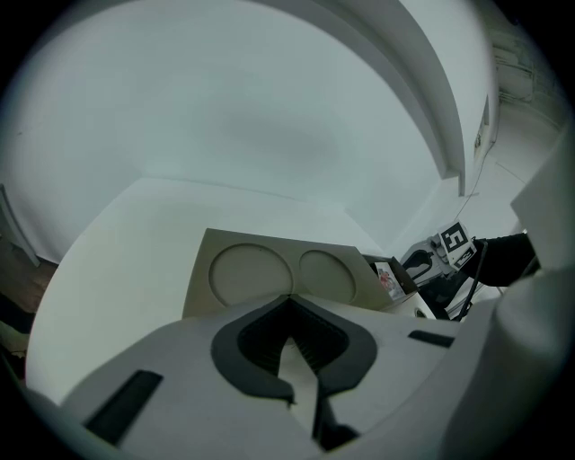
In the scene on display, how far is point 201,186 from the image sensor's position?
347mm

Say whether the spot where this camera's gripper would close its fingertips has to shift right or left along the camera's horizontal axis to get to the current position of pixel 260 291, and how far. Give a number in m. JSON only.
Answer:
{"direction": "left", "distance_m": 0.032}

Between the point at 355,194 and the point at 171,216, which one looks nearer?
the point at 171,216

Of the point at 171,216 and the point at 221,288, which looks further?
the point at 171,216

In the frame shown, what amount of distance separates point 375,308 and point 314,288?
93 mm

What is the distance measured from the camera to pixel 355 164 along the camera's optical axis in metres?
0.484

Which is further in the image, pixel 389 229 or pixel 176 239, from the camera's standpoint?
pixel 389 229

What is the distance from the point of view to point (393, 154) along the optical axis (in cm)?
49.1

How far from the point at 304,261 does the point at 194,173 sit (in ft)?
1.330

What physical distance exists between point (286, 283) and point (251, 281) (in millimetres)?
34

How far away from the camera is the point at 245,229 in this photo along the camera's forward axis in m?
0.275

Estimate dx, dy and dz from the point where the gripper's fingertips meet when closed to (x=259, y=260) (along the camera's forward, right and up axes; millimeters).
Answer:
(30, -38, 21)

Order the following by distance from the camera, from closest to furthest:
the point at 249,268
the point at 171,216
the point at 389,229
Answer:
the point at 249,268
the point at 171,216
the point at 389,229

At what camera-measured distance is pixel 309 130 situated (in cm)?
36.2

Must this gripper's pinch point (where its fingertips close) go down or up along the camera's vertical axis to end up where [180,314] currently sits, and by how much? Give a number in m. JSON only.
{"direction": "down", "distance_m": 0.045}

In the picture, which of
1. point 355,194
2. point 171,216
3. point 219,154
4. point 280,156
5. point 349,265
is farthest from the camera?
point 355,194

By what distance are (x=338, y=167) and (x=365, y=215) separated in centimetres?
37.5

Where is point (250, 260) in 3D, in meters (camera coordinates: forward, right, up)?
(0.136, -0.039, -0.032)

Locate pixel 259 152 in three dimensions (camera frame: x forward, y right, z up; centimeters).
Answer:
(36.7, -8.4, 23.1)

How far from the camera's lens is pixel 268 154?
1.238 feet

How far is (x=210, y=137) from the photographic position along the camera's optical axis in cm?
29.8

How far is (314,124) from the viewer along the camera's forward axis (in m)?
0.352

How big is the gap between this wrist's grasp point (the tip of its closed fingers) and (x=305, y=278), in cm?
3.6

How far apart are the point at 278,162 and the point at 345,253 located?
34.4 centimetres

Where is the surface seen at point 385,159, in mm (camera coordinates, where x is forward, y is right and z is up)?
(502, 453, 324)

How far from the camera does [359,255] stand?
0.710 feet

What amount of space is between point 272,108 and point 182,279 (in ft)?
1.434
